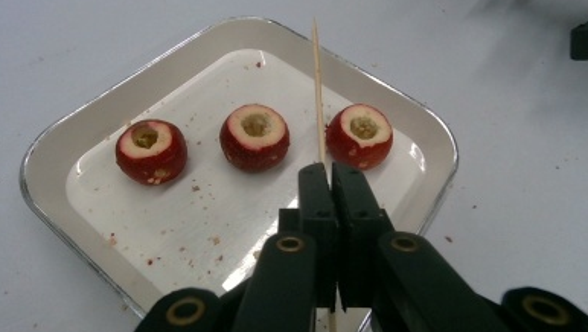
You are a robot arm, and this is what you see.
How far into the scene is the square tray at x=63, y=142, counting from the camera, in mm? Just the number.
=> 146
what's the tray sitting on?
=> a plain, pale flat surface
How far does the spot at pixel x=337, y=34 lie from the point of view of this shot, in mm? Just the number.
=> 225
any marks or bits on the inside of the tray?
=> scattered small reddish-brown crumbs
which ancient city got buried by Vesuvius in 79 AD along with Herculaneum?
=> Pompeii
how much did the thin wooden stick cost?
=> Can't tell what the stick cost from a photo.
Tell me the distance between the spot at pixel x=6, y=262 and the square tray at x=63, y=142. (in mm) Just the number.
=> 53
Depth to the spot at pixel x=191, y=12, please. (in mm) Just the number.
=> 222
